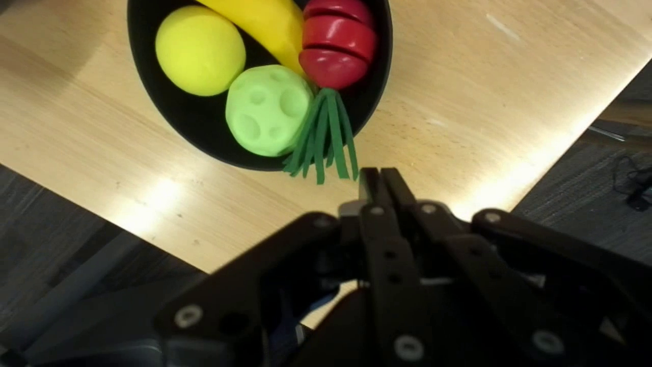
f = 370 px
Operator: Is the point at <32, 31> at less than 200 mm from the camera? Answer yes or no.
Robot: No.
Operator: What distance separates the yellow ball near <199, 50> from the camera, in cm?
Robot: 24.1 cm.
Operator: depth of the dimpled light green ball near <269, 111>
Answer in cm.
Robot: 24.3 cm.
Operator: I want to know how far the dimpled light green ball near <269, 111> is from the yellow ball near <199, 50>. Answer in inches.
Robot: 2.3 in.
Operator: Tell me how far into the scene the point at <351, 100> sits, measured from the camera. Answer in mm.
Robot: 271 mm.
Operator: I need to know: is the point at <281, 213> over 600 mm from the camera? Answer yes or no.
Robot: No.
